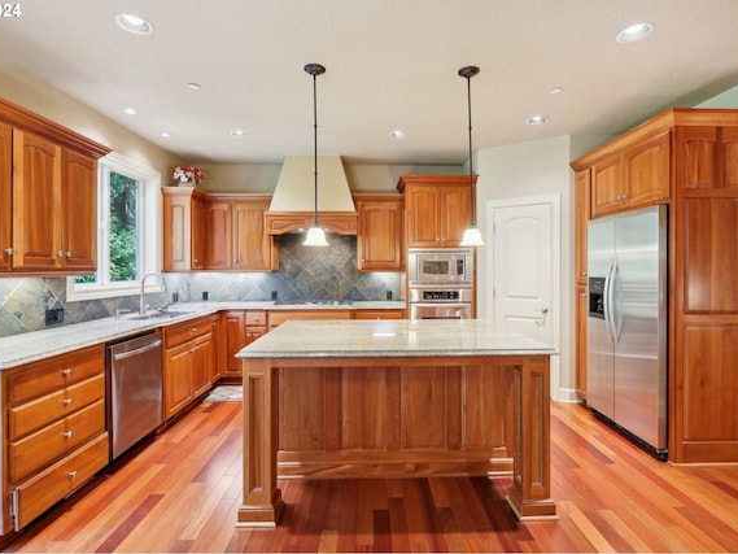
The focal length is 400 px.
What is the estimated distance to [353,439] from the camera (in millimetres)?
2639

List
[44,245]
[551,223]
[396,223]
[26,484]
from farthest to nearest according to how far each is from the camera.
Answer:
[396,223], [551,223], [44,245], [26,484]

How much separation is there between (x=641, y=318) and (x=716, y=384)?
624 mm

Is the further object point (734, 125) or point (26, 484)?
point (734, 125)

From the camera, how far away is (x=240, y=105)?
3.42 metres

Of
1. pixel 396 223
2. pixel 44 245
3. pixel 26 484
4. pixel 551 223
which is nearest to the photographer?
pixel 26 484

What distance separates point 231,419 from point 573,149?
4214mm

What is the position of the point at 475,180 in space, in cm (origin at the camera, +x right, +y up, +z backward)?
(121, 109, -458)

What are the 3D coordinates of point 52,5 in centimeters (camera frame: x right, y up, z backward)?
(-163, 139, -212)

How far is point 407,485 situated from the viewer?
2.52 m

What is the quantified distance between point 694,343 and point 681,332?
117 millimetres

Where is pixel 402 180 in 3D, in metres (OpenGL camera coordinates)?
(0.40, 1.12, -4.73)

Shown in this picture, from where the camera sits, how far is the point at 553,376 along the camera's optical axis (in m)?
4.21

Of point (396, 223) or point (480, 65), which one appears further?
point (396, 223)

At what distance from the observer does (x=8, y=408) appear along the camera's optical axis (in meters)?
2.00

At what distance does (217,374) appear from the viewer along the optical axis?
465cm

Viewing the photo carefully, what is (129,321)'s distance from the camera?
3444mm

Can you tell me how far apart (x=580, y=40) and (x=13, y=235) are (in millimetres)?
3497

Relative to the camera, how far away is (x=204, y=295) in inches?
208

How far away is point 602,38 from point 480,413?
7.88ft

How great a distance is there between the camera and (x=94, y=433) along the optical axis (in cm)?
259

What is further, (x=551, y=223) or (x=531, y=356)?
(x=551, y=223)

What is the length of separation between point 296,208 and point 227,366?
6.67 feet
